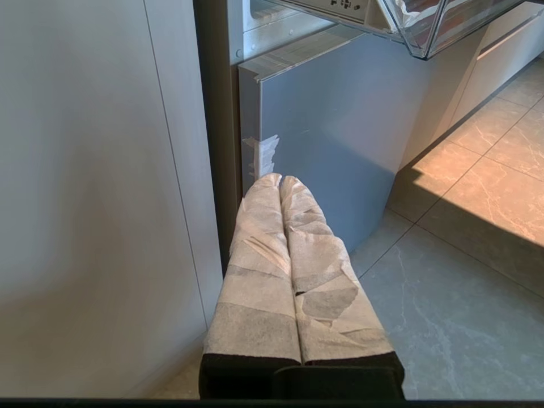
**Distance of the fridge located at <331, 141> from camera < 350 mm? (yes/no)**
no

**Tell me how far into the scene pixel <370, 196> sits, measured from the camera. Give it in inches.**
It's about 42.3 in away.

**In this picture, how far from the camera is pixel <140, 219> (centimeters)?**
About 55.4 cm.

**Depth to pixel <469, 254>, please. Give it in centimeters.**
Pixel <469, 254> sits about 128.7 cm away.

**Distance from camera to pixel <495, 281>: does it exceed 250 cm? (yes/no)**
no

